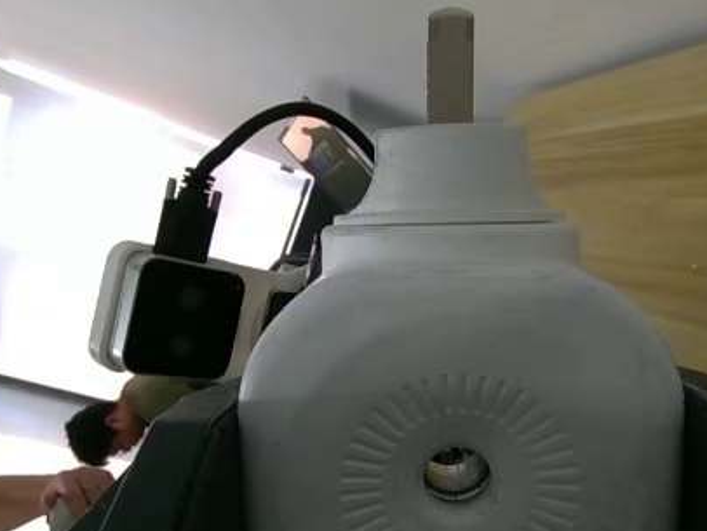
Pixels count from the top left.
Q1. Kindly provide the distance between the surface at [187, 281] and the surface at [681, 82]. No need to be exact.
A1. 41 centimeters.

Q2. Kindly provide the distance between the surface at [235, 331] and the surface at [181, 465]. No need to be exact.
A2. 17 centimeters.

Q3. Kindly provide the distance between the surface at [443, 47] and the surface at [157, 347]. No need to be exact.
A3. 16 centimeters.

Q4. Checking: how far is the surface at [443, 47] from my camera right now? No need to be exact.
A4. 10 centimeters.

Q5. Is it more than 20 centimeters from the camera to the surface at [681, 82]?
A5. Yes.

Q6. Is the surface at [235, 331] out past 60 centimeters from the camera?
A6. No.

